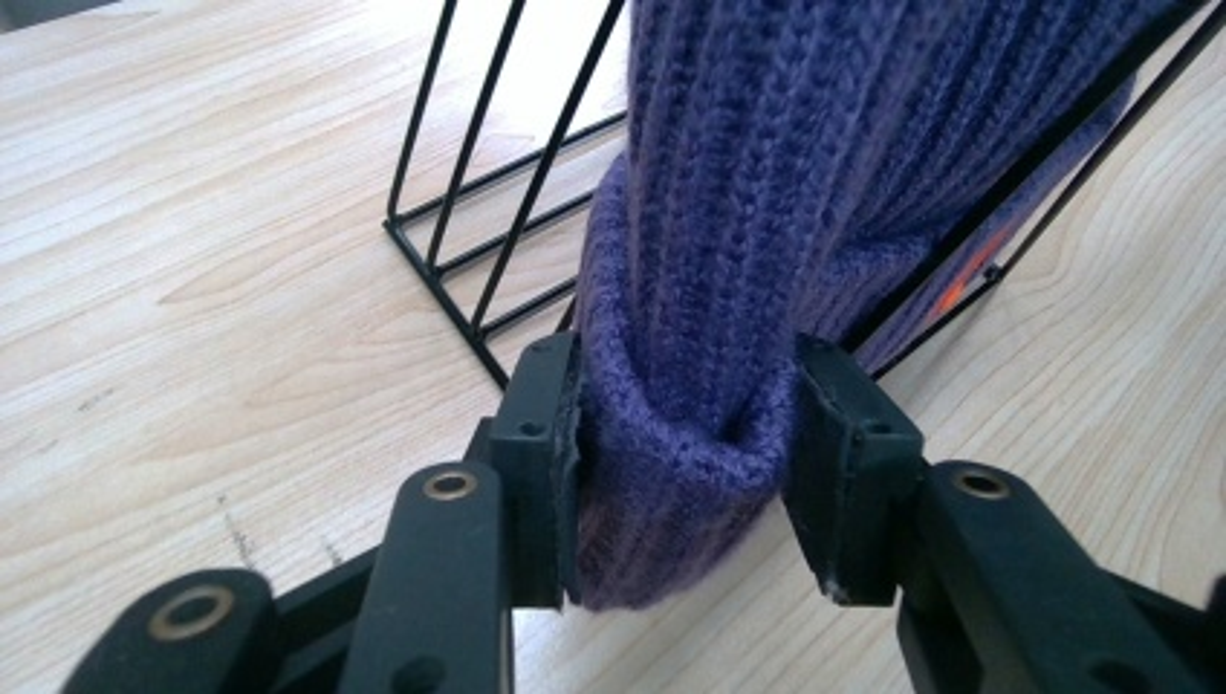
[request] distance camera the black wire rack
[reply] Roughly 24 cm.
